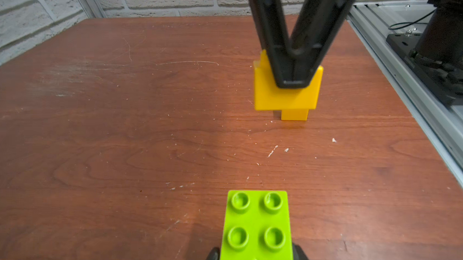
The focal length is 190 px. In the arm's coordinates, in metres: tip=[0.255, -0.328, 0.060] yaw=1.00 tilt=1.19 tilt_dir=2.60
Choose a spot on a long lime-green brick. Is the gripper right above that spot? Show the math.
Long lime-green brick: pixel (255, 242)
Where the gripper would land: (257, 251)
Error right in the picture ≈ -0.001 m
Error up in the picture ≈ 0.001 m
Picture right, in the arm's axes = (cos(yaw), sin(yaw)) = (cos(1.00), sin(1.00)) = (0.540, 0.841)
Picture up, in the arm's axes = (-sin(yaw), cos(yaw)) = (-0.841, 0.540)
Move = error right * picture right + error up * picture up = -0.001 * (0.540, 0.841) + 0.001 * (-0.841, 0.540) = (-0.001, 0.000) m
New position = tip + move = (0.255, -0.328) + (-0.001, 0.000) = (0.254, -0.328) m
Distance to move = sqrt((-0.001)^2 + 0.000^2) = 0.001 m
Lined up (within 0.02 m)? 0.001 < 0.02, so yes
